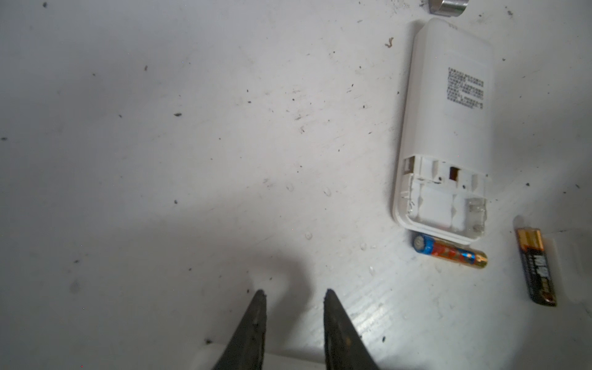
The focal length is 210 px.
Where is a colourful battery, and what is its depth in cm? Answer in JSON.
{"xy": [449, 253], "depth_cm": 11.3}
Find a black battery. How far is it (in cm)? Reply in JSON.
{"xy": [536, 269], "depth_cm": 12.6}
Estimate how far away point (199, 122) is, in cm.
10.4
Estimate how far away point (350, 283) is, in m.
0.108
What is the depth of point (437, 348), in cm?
11.2
